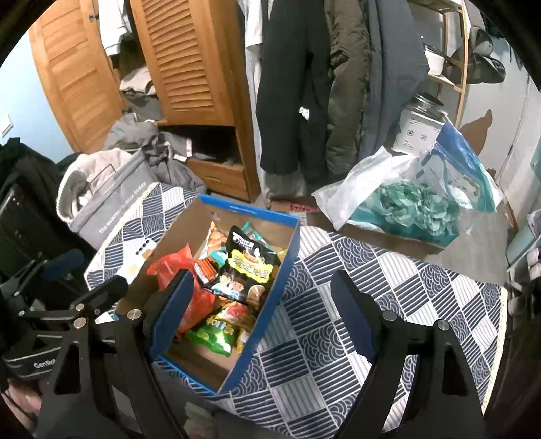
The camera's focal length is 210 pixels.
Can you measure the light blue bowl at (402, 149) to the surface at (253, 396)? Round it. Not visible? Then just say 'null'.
null

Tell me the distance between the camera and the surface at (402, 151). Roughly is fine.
583 mm.

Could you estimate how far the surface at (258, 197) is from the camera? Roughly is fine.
1021 mm.

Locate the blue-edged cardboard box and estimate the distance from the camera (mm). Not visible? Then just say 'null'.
(287, 257), 329 mm

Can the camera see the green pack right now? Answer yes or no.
Yes.

